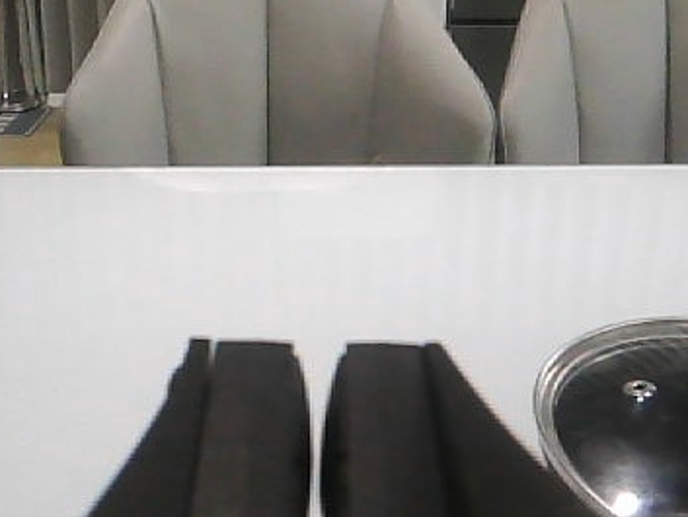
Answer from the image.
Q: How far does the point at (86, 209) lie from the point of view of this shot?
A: approximately 29.4 in
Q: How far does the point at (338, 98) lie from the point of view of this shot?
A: approximately 44.4 in
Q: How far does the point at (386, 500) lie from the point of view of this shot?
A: approximately 3.6 in
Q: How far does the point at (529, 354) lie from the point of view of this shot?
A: approximately 22.2 in
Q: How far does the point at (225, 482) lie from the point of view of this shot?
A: approximately 3.5 in
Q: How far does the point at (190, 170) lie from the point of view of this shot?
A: approximately 33.4 in
